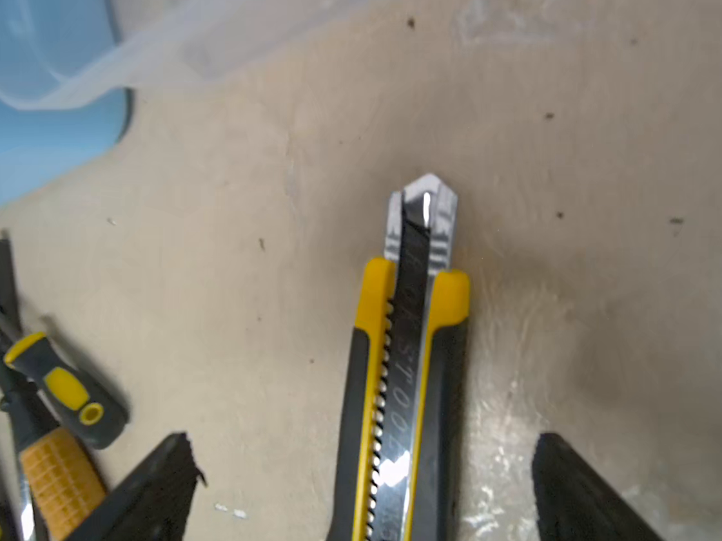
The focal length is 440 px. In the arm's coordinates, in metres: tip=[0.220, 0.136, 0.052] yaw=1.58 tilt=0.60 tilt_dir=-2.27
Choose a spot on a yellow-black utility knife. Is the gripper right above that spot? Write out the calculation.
Yellow-black utility knife: at (407, 370)
Where the gripper would land: (405, 403)
Error right in the image ≈ 0.000 m
Error up in the image ≈ 0.009 m
Image right, in the arm's axes = (cos(yaw), sin(yaw)) = (cos(1.58), sin(1.58)) = (-0.009, 1.000)
Image up, in the arm's axes = (-sin(yaw), cos(yaw)) = (-1.000, -0.009)
Move = error right · image right + error up · image up = 0.000 · (-0.009, 1.000) + 0.009 · (-1.000, -0.009) = (-0.009, 0.000) m
Goal = tip + move = (0.220, 0.136) + (-0.009, 0.000) = (0.211, 0.136) m
Length of the move = √((-0.009)² + 0.000²) = 0.009 m
Lined up (within 0.02 m)? 0.009 < 0.02, so yes
